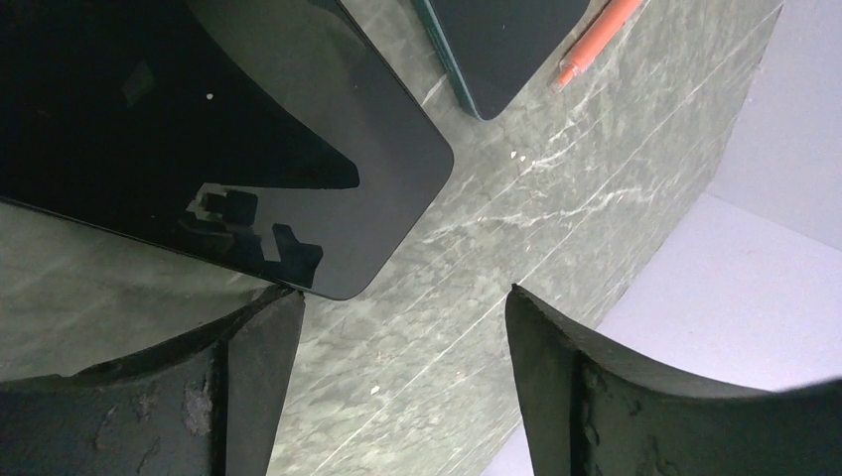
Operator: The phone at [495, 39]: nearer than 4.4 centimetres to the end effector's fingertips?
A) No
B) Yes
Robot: A)
